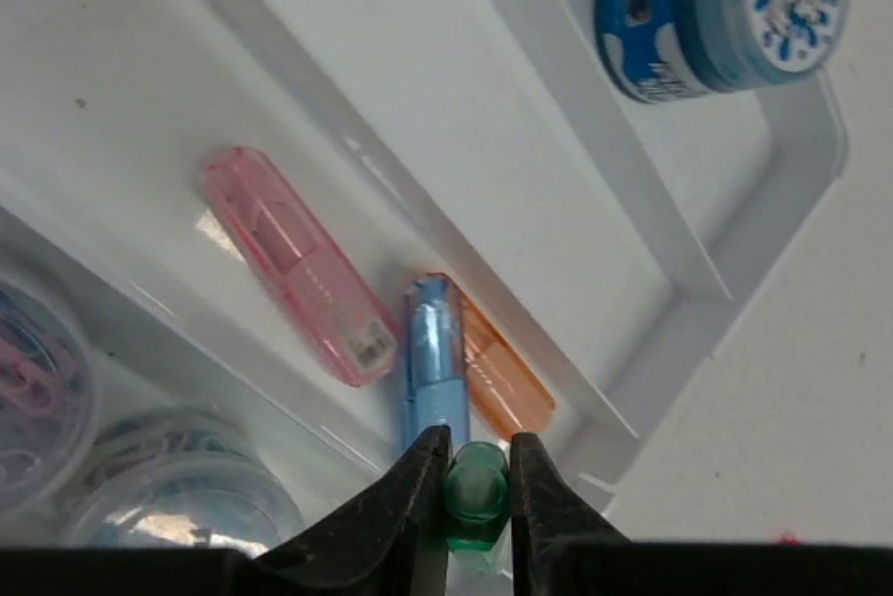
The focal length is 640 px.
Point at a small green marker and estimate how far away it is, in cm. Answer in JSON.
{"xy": [474, 500], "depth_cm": 12.3}
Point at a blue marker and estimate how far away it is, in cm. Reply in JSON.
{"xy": [434, 362], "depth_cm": 22.5}
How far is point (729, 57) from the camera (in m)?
0.220
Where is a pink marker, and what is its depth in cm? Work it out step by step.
Position in the image: (299, 263)
Opposite edges: (216, 156), (385, 375)
Apparent size = √((385 - 216)² + (375 - 156)²) = 277 px
True size ≈ 8.6 cm
Distance = focal length × true size / apparent size = 640 × 8.6 / 277 = 19.9 cm
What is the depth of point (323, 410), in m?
0.228
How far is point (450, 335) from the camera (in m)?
0.225
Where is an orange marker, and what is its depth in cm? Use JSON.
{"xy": [502, 371], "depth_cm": 25.2}
